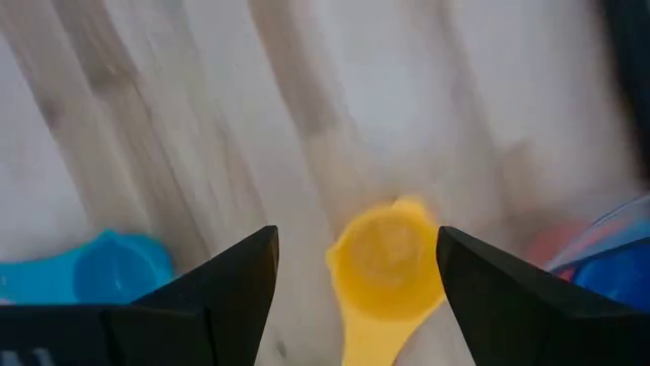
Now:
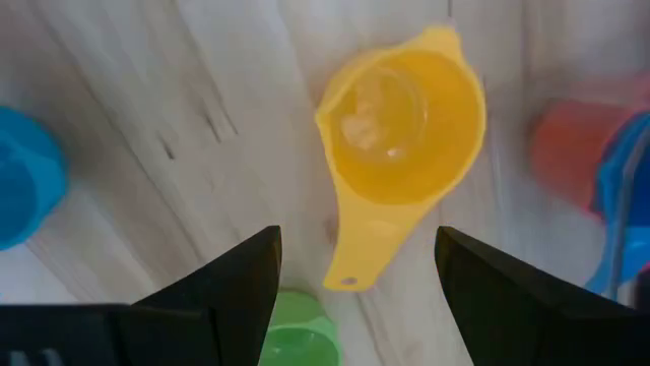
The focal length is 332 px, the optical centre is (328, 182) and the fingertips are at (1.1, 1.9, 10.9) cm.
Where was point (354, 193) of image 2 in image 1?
[360, 313]
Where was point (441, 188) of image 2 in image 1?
[427, 309]
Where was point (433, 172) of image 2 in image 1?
[423, 297]
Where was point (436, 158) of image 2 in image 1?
[426, 285]
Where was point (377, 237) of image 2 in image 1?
[378, 348]
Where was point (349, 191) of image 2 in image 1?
[355, 312]
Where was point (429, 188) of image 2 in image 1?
[418, 309]
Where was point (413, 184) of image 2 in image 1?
[408, 306]
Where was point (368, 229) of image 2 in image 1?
[370, 341]
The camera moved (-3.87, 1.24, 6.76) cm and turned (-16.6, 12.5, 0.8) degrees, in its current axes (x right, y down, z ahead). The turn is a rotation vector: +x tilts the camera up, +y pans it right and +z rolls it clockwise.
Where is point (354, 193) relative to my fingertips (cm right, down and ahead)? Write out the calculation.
Same point in image 1: (360, 313)
Lens distortion: small
Corrected for the turn = (360, 313) rotated by (16.6, -12.5, -0.8) degrees = (288, 211)
Disparity in x = 288 − 354 = -66 px
Pixels from centre = 288 − 328 = -40 px
Depth = (focal length × move right − pixels from centre × move ahead) / disparity = (332 × (-3.87) − (-40) × 6.76) / (-66) = (-1284.84 − (-270.4)) / (-66) = -1014.44 / (-66) = 15.4 cm
Right of the camera = (x − centre x) × depth / focal length = (354 − 328) × 15.4 / 332 = 1.2 cm
Down from the camera = (y − centre y) × depth / focal length = (193 − 182) × 15.4 / 332 = 0.5 cm
From the fingertips = (right, down, depth) − fingertips = (1.2, 0.5, 15.4) − (1.1, 1.9, 10.9) = (0.1, -1.4, 4.5) cm
Would the fingertips close on that exact spot? no
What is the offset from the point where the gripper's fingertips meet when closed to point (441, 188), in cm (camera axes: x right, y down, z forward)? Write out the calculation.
Same point in image 1: (427, 309)
Lens distortion: small
Corrected for the turn = (427, 309) rotated by (16.6, -12.5, -0.8) degrees = (349, 203)
Disparity in x = 349 − 441 = -92 px
Pixels from centre = 349 − 328 = 21 px
Depth = (focal length × move right − pixels from centre × move ahead) / disparity = (332 × (-3.87) − 21 × 6.76) / (-92) = (-1284.84 − 141.96) / (-92) = -1426.8 / (-92) = 15.5 cm
Right of the camera = (x − centre x) × depth / focal length = (441 − 328) × 15.5 / 332 = 5.3 cm
Down from the camera = (y − centre y) × depth / focal length = (188 − 182) × 15.5 / 332 = 0.3 cm
From the fingertips = (right, down, depth) − fingertips = (5.3, 0.3, 15.5) − (1.1, 1.9, 10.9) = (4.2, -1.6, 4.6) cm
Would the fingertips close on that exact spot? no
